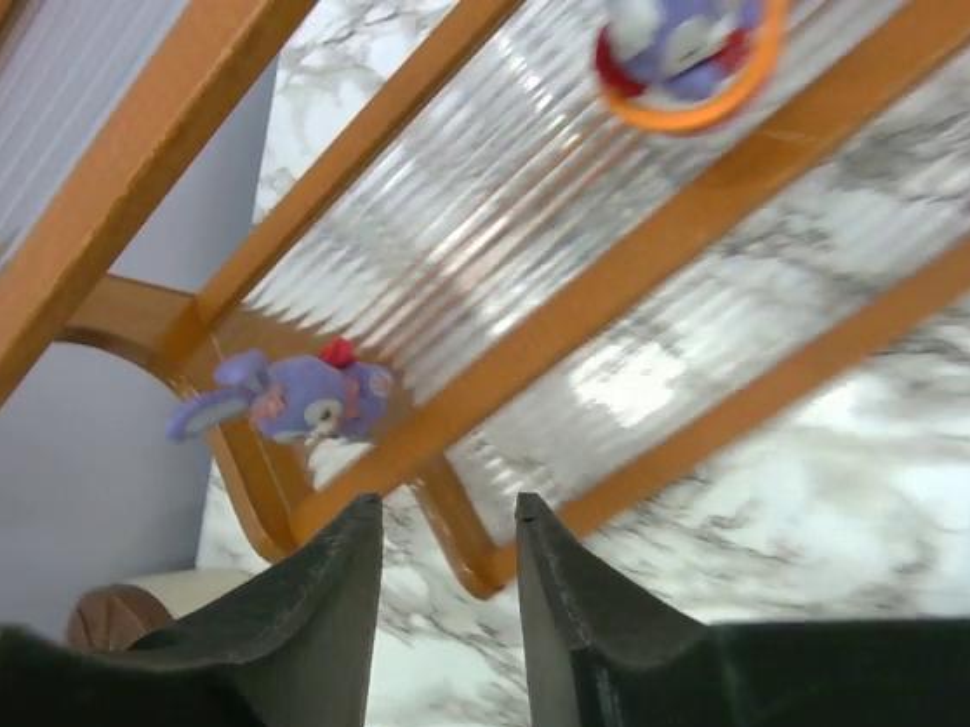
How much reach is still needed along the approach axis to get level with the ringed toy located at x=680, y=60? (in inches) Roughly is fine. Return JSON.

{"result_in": 4}

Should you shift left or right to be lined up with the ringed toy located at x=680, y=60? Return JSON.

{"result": "right"}

